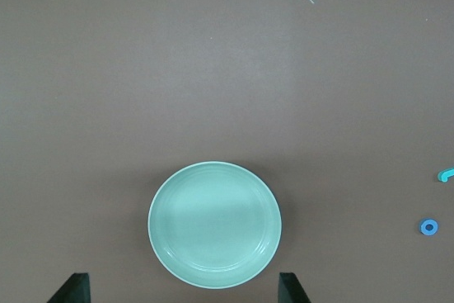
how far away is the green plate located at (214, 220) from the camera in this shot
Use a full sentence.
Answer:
The estimated depth of the green plate located at (214, 220) from the camera is 19.4 in.
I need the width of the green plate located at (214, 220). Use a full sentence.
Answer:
Side to side, the width of the green plate located at (214, 220) is about 7.7 in.
